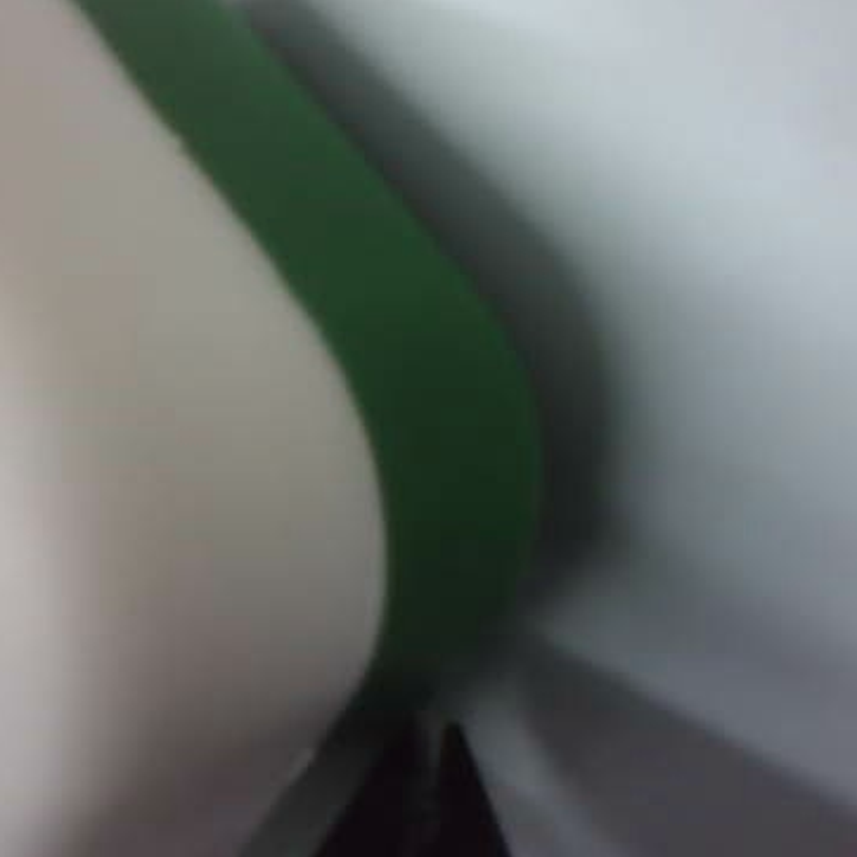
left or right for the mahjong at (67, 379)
The answer is left.
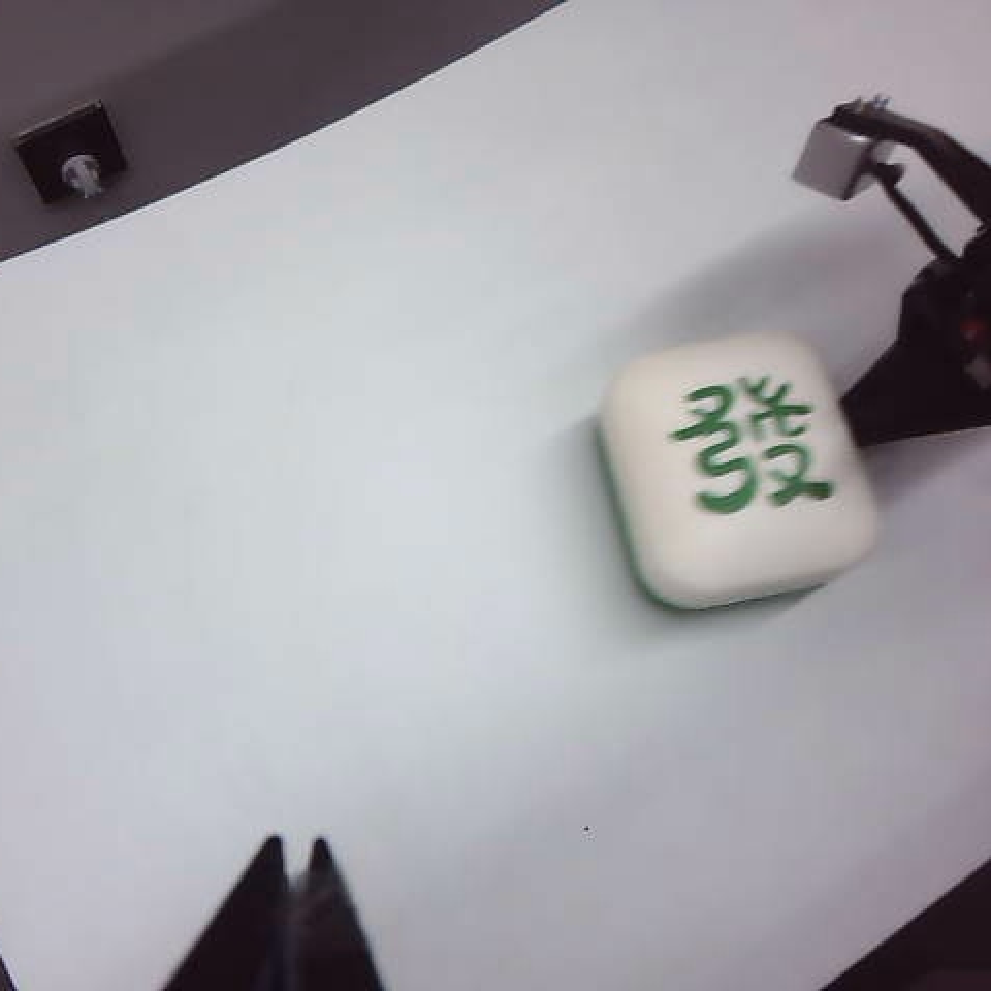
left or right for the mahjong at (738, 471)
The answer is right.
